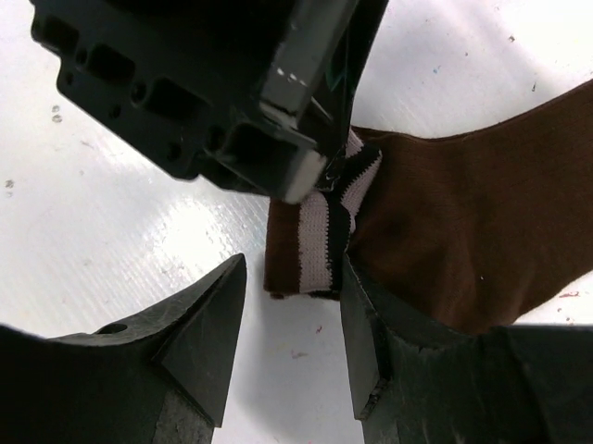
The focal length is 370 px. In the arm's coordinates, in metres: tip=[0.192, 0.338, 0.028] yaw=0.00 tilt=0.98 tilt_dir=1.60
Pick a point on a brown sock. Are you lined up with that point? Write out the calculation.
Brown sock: pixel (474, 230)
Spot straight below the gripper: (291, 265)
Gap right in the picture: about 0.080 m
Gap up in the picture: about 0.015 m
Picture right, in the arm's axes = (cos(yaw), sin(yaw)) = (cos(0.00), sin(0.00)) = (1.000, 0.000)
Picture up, in the arm's axes = (-sin(yaw), cos(yaw)) = (0.000, 1.000)
Move = gap right * picture right + gap up * picture up = 0.080 * (1.000, 0.000) + 0.015 * (0.000, 1.000) = (0.080, 0.015) m
Target = tip + move = (0.192, 0.338) + (0.080, 0.015) = (0.272, 0.353) m
Length of the move = sqrt(0.080^2 + 0.015^2) = 0.081 m
Lined up (within 0.02 m)? 0.081 >= 0.02, so no
